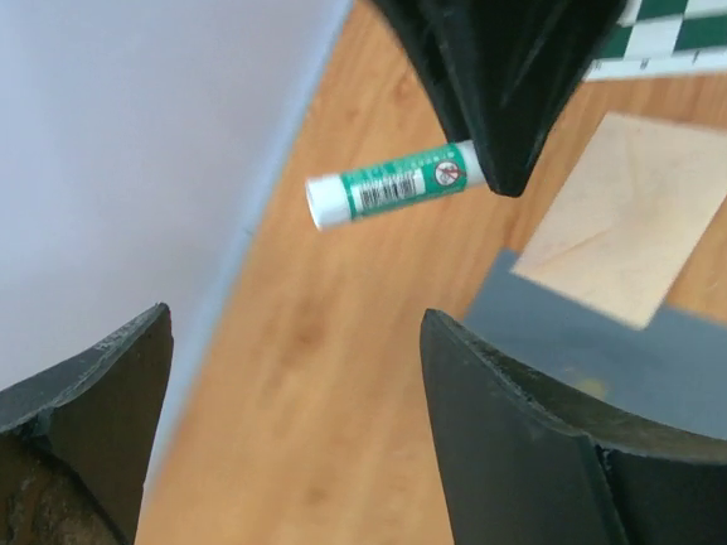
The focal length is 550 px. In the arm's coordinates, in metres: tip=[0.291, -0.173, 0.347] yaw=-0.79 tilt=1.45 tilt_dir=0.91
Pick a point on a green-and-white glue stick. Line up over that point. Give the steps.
Green-and-white glue stick: at (349, 196)
Where the gripper would land: (656, 458)
Gap right in the picture: about -0.008 m
Gap up in the picture: about 0.063 m
Picture right, in the arm's axes = (cos(yaw), sin(yaw)) = (cos(-0.79), sin(-0.79)) = (0.704, -0.710)
Picture up, in the arm's axes = (-sin(yaw), cos(yaw)) = (0.710, 0.704)
Move = gap right * picture right + gap up * picture up = -0.008 * (0.704, -0.710) + 0.063 * (0.710, 0.704) = (0.039, 0.050) m
Target = tip + move = (0.291, -0.173) + (0.039, 0.050) = (0.330, -0.123) m
Length of the move = sqrt(0.039^2 + 0.050^2) = 0.063 m
Lined up before the move (within 0.02 m)? 0.063 >= 0.02, so no
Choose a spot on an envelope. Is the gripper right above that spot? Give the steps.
Envelope: at (658, 168)
Where the gripper would land: (656, 458)
Gap right in the picture: about 0.059 m
Gap up in the picture: about 0.209 m
Picture right, in the arm's axes = (cos(yaw), sin(yaw)) = (cos(-0.79), sin(-0.79)) = (0.704, -0.710)
Picture up, in the arm's axes = (-sin(yaw), cos(yaw)) = (0.710, 0.704)
Move = gap right * picture right + gap up * picture up = 0.059 * (0.704, -0.710) + 0.209 * (0.710, 0.704) = (0.190, 0.105) m
Target = tip + move = (0.291, -0.173) + (0.190, 0.105) = (0.481, -0.068) m
Length of the move = sqrt(0.190^2 + 0.105^2) = 0.217 m
Lined up (within 0.02 m)? 0.217 >= 0.02, so no
